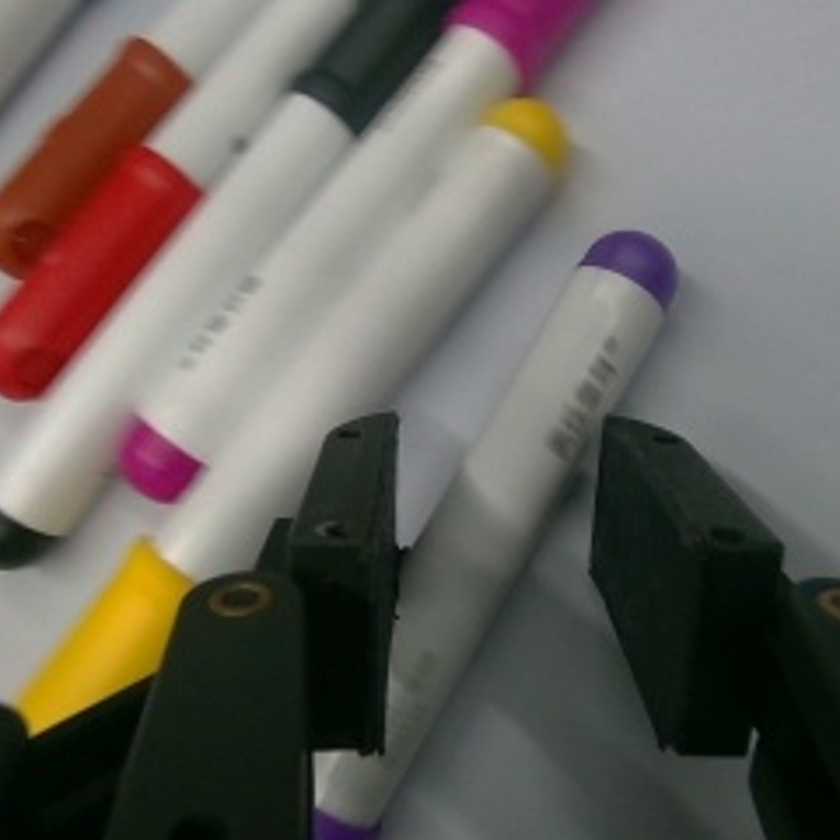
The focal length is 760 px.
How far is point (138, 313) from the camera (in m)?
0.121
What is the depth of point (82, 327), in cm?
12.5
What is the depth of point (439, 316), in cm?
11.6
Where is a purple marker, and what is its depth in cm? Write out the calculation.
Position in the image: (540, 435)
Edge pixels: (434, 506), (525, 559)
Span in pixels = sqrt((525 - 434)**2 + (559 - 506)**2) = 105 px
Actual span ~ 1.5 cm
Depth = focal length * actual span / span in pixels = 760 * 1.5 / 105 = 10.9 cm
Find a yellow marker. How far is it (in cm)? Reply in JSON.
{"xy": [348, 397], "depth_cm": 11.4}
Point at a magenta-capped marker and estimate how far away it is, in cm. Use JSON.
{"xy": [372, 194], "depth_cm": 12.0}
